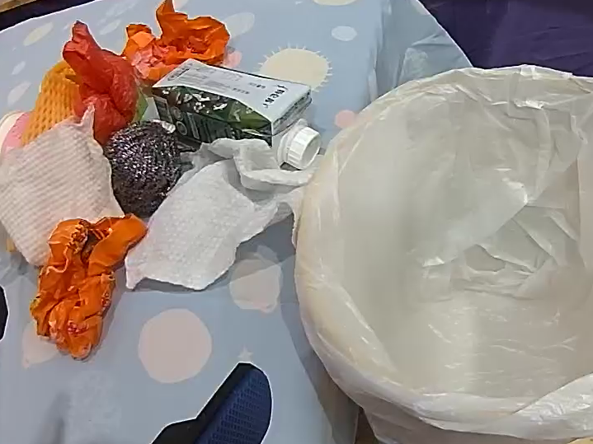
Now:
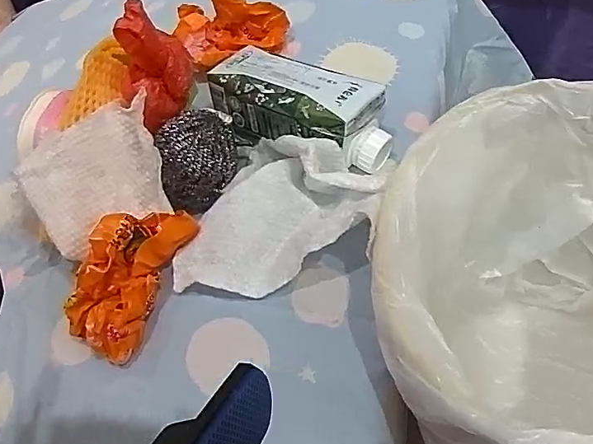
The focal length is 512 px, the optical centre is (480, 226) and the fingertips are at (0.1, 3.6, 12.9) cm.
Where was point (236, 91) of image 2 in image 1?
[177, 101]
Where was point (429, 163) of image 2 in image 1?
[351, 155]
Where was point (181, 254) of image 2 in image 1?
[131, 254]
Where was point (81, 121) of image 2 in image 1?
[38, 138]
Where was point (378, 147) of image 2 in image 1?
[304, 143]
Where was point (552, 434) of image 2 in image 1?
[455, 397]
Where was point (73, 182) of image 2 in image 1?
[34, 194]
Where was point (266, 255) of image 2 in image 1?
[206, 250]
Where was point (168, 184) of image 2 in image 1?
[118, 191]
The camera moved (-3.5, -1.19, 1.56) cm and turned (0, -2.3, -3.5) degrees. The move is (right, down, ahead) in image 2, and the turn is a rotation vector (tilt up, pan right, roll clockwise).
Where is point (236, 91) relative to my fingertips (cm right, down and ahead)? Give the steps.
Same point in image 1: (177, 101)
Lens distortion: too large to triangulate
Estimated depth ≈ 29.9 cm
Right of the camera ≈ -16.0 cm
Down from the camera ≈ -8.8 cm
From the fingertips = (right, down, depth) - fingertips = (-16.0, -8.8, 29.9) - (0.1, 3.6, 12.9) = (-16.1, -12.4, 17.0) cm
Is that point where the fingertips would close? no
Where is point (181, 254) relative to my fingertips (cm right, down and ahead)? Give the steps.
Same point in image 1: (131, 254)
Lens distortion: too large to triangulate
Estimated depth ≈ 25.8 cm
Right of the camera ≈ -17.3 cm
Down from the camera ≈ 1.7 cm
From the fingertips = (right, down, depth) - fingertips = (-17.3, 1.7, 25.8) - (0.1, 3.6, 12.9) = (-17.4, -1.9, 12.9) cm
Is that point where the fingertips would close? no
